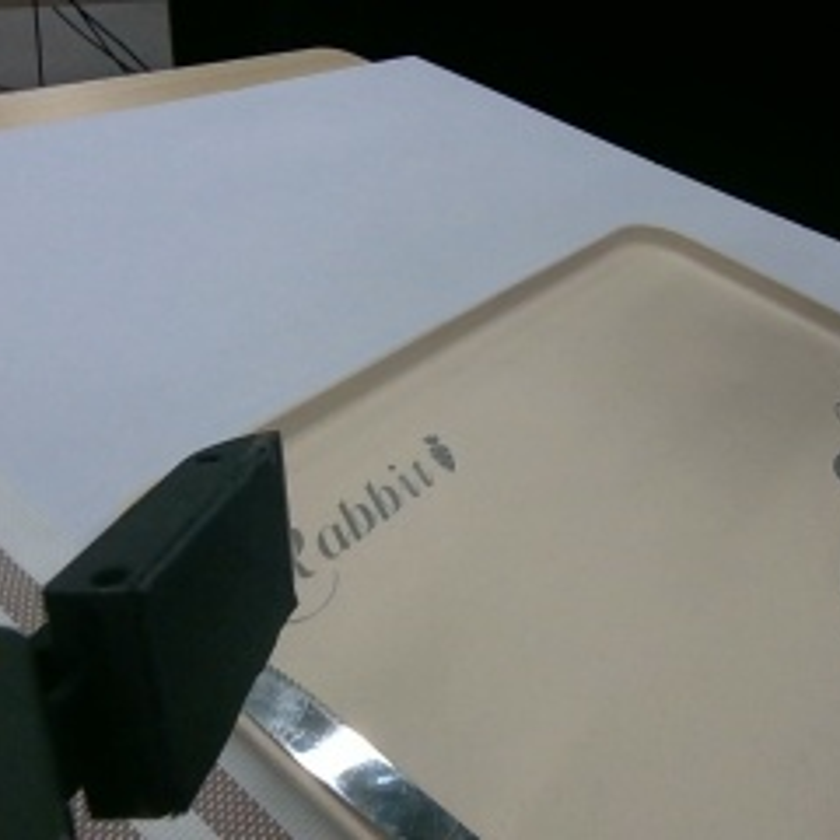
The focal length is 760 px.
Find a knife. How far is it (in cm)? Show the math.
Pixel: (292, 715)
Edges: (336, 795), (374, 750)
Size in pixels = sqrt((374 - 336)^2 + (795 - 750)^2) = 59 px
True size: about 1.5 cm
Distance from the camera = focal length * true size / size in pixels = 760 * 1.5 / 59 = 19.3 cm
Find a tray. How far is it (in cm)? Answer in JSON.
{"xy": [575, 631], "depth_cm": 25.1}
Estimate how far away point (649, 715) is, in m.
0.234
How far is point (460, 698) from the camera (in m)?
0.225
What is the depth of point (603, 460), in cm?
31.8
